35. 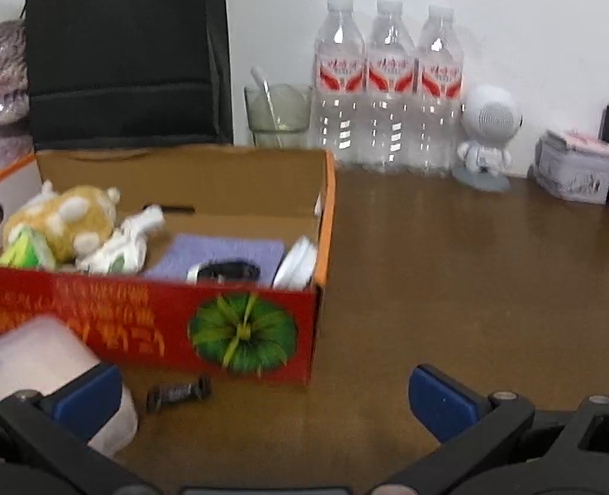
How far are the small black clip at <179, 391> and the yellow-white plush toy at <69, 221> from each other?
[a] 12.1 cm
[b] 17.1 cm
b
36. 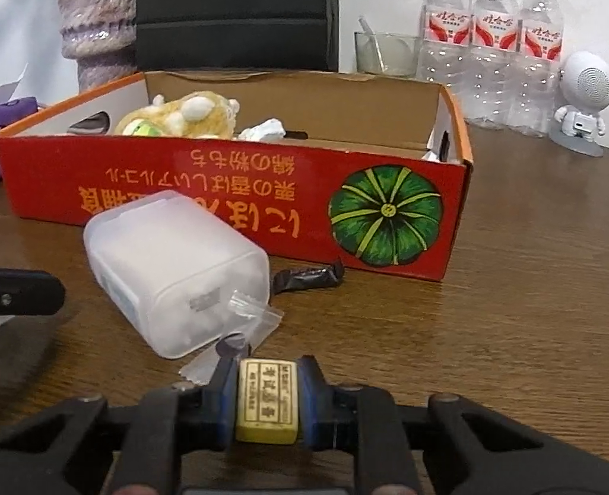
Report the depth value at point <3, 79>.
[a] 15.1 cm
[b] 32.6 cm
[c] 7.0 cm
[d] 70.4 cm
d
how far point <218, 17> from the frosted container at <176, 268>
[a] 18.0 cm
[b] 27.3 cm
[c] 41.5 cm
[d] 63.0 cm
c
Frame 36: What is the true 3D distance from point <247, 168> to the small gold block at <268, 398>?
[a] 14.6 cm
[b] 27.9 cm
a
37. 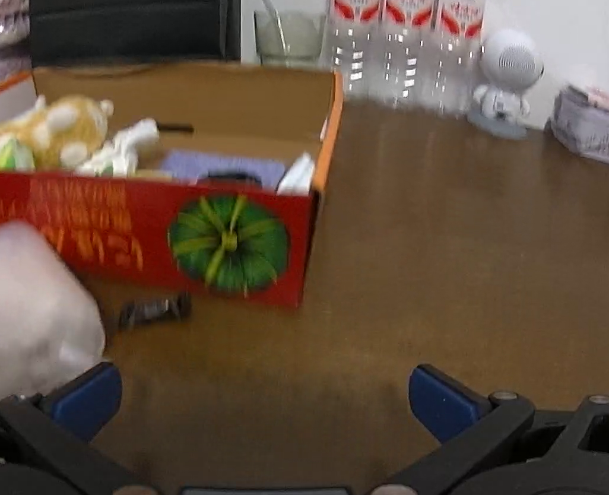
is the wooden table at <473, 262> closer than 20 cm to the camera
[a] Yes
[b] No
b
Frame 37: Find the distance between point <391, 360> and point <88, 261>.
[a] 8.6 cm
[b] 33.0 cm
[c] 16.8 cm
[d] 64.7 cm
c
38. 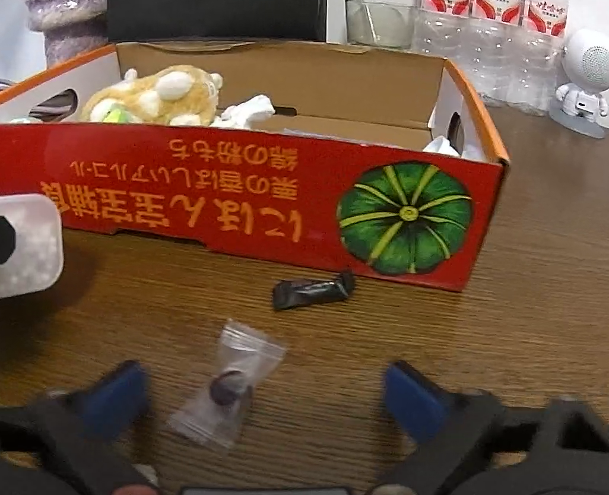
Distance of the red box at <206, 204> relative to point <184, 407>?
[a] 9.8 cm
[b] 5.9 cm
a
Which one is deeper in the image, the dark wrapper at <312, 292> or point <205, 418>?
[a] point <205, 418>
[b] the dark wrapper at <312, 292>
b
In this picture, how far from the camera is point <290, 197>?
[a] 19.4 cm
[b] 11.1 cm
a
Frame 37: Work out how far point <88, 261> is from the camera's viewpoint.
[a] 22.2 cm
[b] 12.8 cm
a
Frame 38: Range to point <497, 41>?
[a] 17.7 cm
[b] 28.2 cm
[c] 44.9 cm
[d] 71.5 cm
c
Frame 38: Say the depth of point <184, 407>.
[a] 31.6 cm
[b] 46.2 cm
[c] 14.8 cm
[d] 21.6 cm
c
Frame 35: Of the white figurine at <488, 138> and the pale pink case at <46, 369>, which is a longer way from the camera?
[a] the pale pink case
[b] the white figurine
b
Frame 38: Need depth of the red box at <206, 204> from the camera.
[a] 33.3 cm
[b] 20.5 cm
b
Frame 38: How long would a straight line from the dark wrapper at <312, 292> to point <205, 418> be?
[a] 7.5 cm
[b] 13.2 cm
a
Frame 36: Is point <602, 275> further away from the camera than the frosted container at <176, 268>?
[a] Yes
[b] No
a
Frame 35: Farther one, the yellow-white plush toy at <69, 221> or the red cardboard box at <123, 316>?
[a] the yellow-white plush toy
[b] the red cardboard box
a
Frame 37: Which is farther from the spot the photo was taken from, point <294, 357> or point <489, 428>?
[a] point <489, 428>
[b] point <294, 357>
b
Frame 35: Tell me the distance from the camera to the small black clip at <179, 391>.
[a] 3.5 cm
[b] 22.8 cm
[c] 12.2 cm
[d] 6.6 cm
b
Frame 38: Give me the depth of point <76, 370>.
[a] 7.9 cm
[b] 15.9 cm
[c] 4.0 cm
b
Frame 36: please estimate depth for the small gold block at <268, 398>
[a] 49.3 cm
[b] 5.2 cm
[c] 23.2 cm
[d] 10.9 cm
d
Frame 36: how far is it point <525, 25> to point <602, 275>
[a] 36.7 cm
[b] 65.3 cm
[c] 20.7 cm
a
